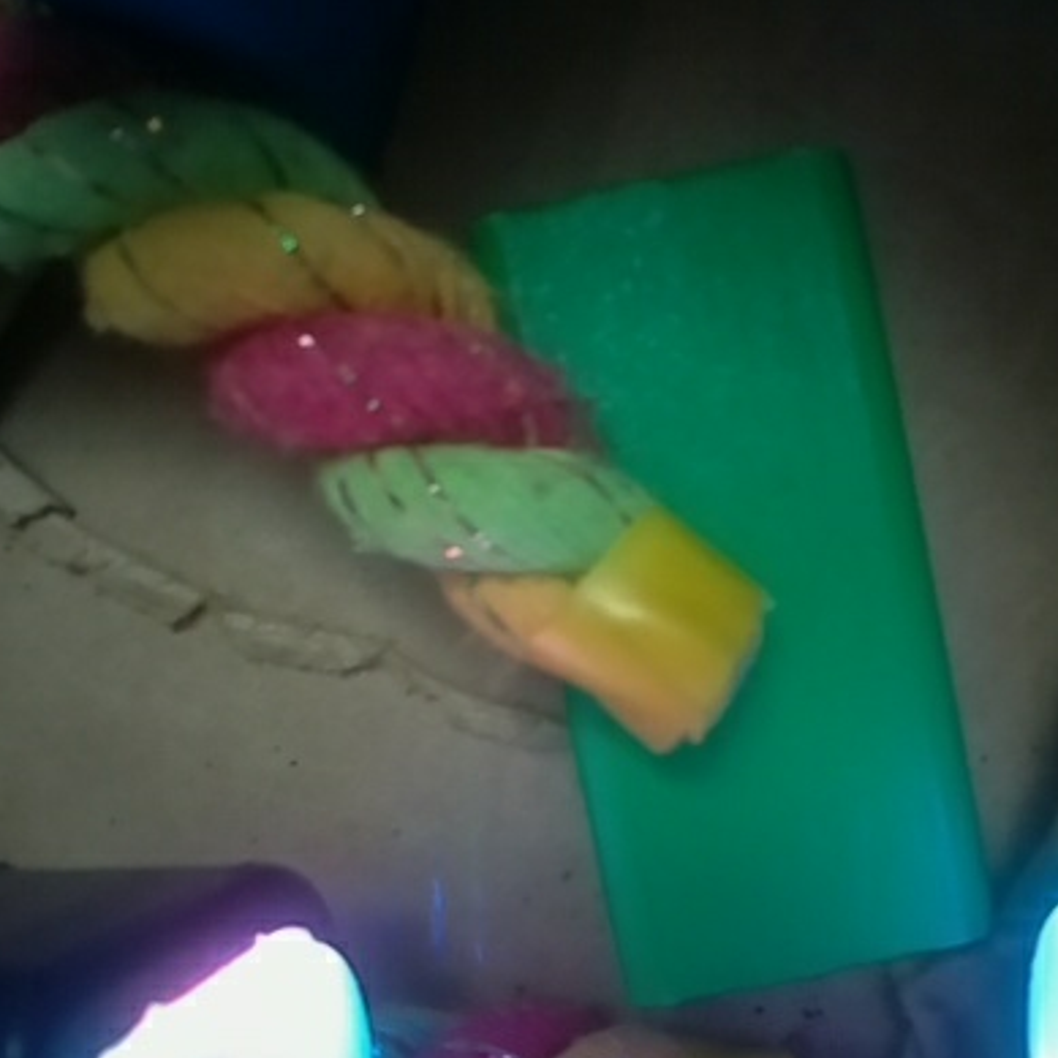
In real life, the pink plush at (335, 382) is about 2 centimetres long.
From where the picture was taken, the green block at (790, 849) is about 7 centimetres away.
